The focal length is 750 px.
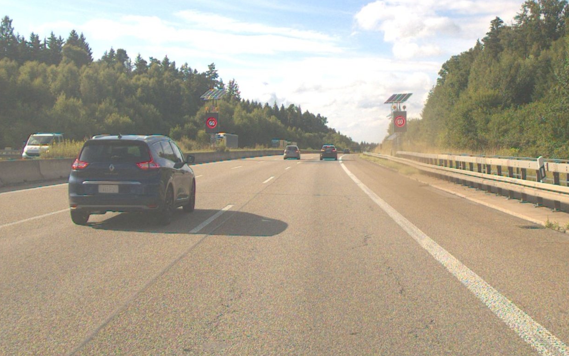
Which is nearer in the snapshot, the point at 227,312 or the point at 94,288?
the point at 227,312

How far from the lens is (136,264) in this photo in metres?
9.68

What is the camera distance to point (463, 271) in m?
9.33

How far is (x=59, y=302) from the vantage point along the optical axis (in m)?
7.52

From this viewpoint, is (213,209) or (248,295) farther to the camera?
(213,209)

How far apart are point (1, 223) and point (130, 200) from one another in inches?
155

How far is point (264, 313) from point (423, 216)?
33.4 feet

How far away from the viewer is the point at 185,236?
1277 cm

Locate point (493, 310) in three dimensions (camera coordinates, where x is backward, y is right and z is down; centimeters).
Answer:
(-706, 199, 120)

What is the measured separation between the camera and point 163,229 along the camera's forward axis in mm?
13893

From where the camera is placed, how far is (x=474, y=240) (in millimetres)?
12514

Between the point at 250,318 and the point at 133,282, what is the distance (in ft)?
7.38

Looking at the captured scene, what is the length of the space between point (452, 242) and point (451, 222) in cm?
348

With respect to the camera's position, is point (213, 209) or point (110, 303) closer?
point (110, 303)

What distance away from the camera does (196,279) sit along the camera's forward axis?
8719 mm

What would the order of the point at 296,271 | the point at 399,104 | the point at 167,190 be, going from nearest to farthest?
the point at 296,271 → the point at 167,190 → the point at 399,104

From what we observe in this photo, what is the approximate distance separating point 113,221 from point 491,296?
6.68 m

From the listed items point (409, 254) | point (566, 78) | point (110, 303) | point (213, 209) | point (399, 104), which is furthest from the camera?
point (399, 104)

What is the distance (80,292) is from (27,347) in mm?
2003

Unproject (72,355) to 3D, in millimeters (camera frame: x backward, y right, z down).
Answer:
(-5532, -1520, 1208)

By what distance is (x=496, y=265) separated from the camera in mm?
9887

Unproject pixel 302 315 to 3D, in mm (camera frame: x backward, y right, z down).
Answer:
(-6880, 169, 1189)

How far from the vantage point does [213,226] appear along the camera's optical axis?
14.4 meters
